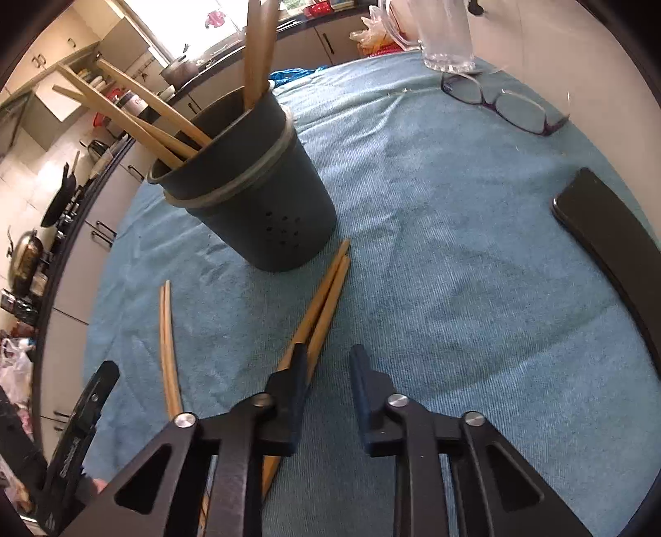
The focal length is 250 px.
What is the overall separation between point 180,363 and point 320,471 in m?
0.13

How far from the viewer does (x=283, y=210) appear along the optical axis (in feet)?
0.41

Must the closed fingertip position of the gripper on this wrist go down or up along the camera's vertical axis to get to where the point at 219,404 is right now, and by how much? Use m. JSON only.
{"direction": "down", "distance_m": 0.042}

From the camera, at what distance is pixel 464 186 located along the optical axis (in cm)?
14.6

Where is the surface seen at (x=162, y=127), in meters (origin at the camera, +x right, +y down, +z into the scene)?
(-0.956, -0.925, 1.043)

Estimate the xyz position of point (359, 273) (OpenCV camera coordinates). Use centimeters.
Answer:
(2.0, -0.7, 14.8)

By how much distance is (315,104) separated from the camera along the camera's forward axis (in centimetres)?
26.4

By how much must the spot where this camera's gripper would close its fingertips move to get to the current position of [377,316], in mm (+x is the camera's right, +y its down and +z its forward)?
(27, -20, 4)

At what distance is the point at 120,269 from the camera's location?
28.5 cm

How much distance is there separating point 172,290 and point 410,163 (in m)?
0.23

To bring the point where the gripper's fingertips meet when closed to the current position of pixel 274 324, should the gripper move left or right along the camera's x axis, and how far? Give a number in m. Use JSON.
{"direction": "left", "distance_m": 0.033}

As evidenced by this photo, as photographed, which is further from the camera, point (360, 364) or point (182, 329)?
point (182, 329)

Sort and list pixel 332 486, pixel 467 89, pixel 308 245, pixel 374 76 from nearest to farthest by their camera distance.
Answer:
pixel 332 486
pixel 308 245
pixel 467 89
pixel 374 76

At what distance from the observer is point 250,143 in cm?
9.0

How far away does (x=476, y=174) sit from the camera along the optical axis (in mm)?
146

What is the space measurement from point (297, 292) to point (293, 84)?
15.58 inches

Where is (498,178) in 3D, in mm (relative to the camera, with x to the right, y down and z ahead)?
(123, -76, 138)

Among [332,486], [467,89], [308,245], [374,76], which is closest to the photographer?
[332,486]

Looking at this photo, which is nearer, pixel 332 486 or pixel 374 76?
pixel 332 486

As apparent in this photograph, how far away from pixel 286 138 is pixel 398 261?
90mm

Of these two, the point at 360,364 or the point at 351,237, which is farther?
the point at 351,237

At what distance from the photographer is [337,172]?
0.19m

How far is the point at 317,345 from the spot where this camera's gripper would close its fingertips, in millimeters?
8

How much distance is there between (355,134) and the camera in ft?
0.68

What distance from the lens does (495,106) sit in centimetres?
15.8

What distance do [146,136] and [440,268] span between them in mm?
185

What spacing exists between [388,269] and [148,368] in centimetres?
22.0
